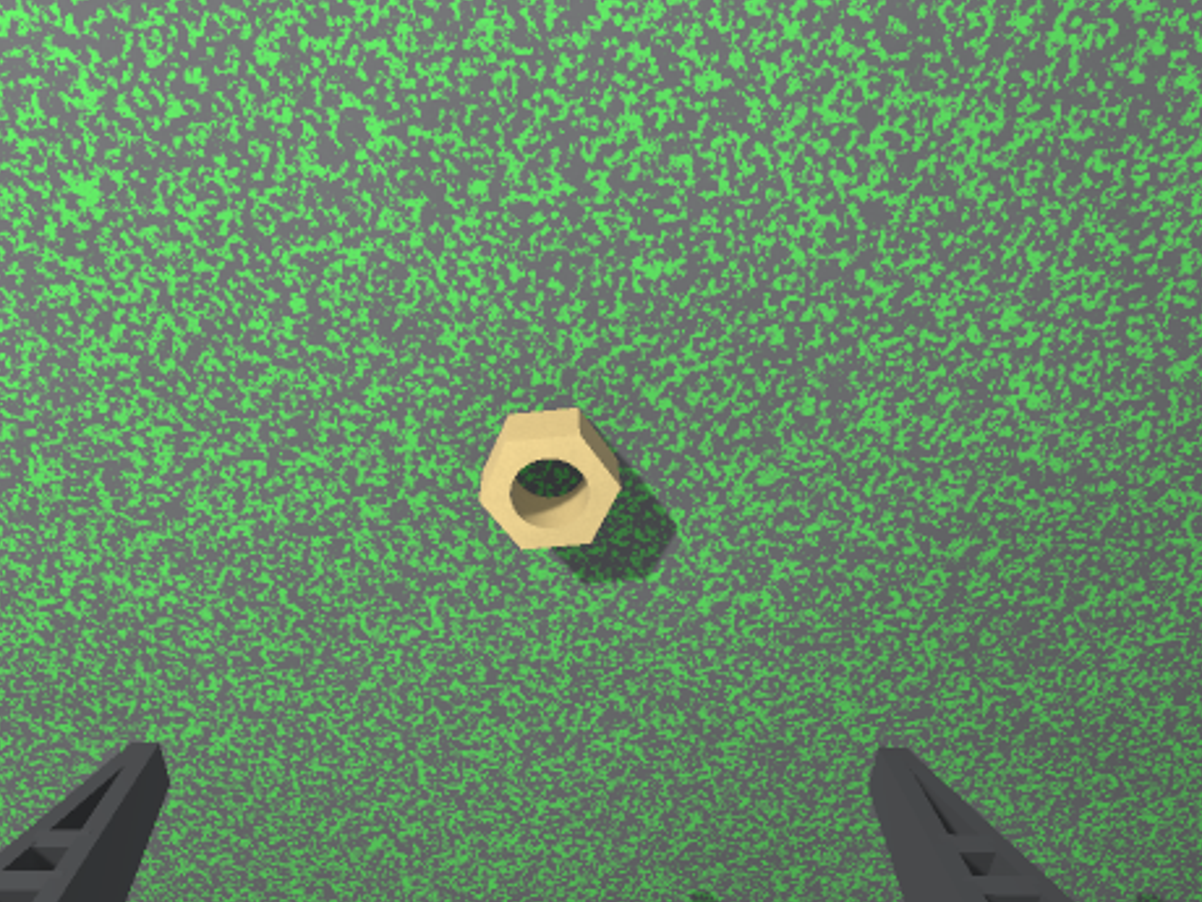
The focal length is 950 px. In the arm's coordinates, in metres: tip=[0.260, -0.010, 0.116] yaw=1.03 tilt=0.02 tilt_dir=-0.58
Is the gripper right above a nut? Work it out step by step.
Nut: at (550, 513)
Where the gripper would land: (529, 470)
Offset right in the picture ~ 0.004 m
Offset up in the picture ~ -0.007 m
Picture right, in the arm's axes = (cos(yaw), sin(yaw)) = (cos(1.03), sin(1.03)) = (0.515, 0.857)
Picture up, in the arm's axes = (-sin(yaw), cos(yaw)) = (-0.857, 0.515)
Move = offset right * picture right + offset up * picture up = 0.004 * (0.515, 0.857) + (-0.007) * (-0.857, 0.515) = (0.008, 0.000) m
Goal = tip + move = (0.260, -0.010) + (0.008, 0.000) = (0.268, -0.010) m
Length of the move = sqrt(0.008**2 + 0.000**2) = 0.008 m
Lined up (within 0.02 m)? 0.008 < 0.02, so yes
